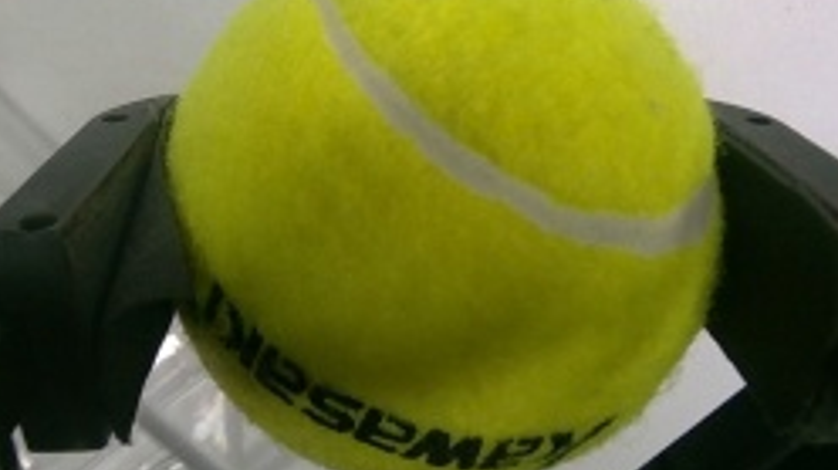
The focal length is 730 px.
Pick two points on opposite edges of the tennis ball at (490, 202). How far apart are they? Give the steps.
True size ≈ 6.1 cm
Opposite edges: (185, 230), (710, 182)
Size in pixels = √((710 − 185)² + (230 − 182)²) = 527 px
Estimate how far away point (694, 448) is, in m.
0.31
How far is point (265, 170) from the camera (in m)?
0.08
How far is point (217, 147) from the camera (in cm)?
8.4
